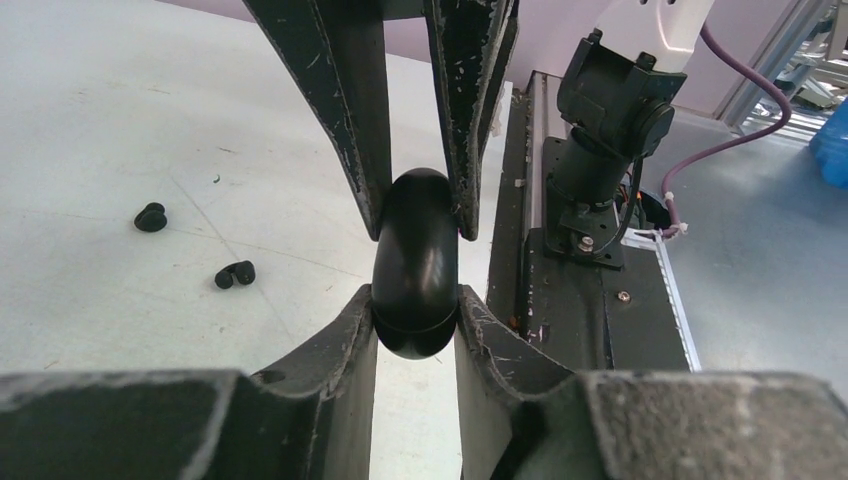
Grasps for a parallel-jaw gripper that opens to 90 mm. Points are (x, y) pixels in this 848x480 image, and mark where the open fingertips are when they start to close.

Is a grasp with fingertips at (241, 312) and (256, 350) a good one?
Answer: No

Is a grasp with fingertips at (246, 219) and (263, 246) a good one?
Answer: No

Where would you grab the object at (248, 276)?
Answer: [[203, 284], [267, 271]]

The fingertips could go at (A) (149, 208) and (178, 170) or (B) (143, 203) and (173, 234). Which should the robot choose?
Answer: B

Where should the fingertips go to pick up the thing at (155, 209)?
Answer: [[122, 220], [182, 221]]

